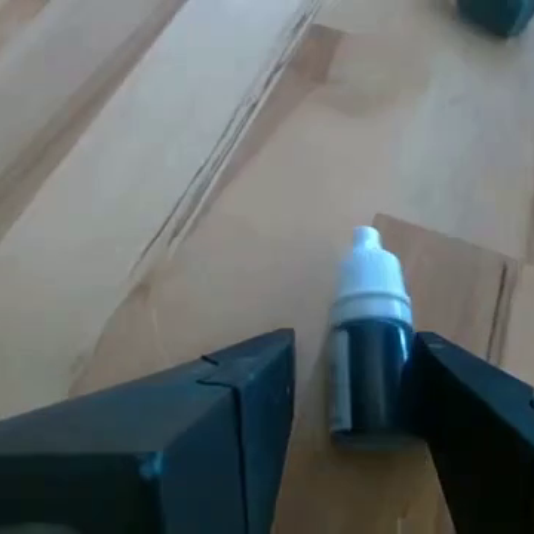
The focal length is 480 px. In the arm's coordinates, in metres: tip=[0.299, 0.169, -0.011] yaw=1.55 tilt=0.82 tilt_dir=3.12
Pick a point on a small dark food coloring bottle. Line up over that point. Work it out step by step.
Small dark food coloring bottle: at (367, 353)
Spot straight below the gripper: (362, 348)
Gap right in the picture ≈ 0.000 m
Gap up in the picture ≈ -0.004 m
Picture right, in the arm's axes = (cos(yaw), sin(yaw)) = (cos(1.55), sin(1.55)) = (0.021, 1.000)
Picture up, in the arm's axes = (-sin(yaw), cos(yaw)) = (-1.000, 0.021)
Move = gap right * picture right + gap up * picture up = 0.000 * (0.021, 1.000) + (-0.004) * (-1.000, 0.021) = (0.004, 0.000) m
Target = tip + move = (0.299, 0.169) + (0.004, 0.000) = (0.303, 0.169) m
Distance to move = sqrt(0.004^2 + 0.000^2) = 0.004 m
Already lined up (within 0.02 m)? 0.004 < 0.02, so yes
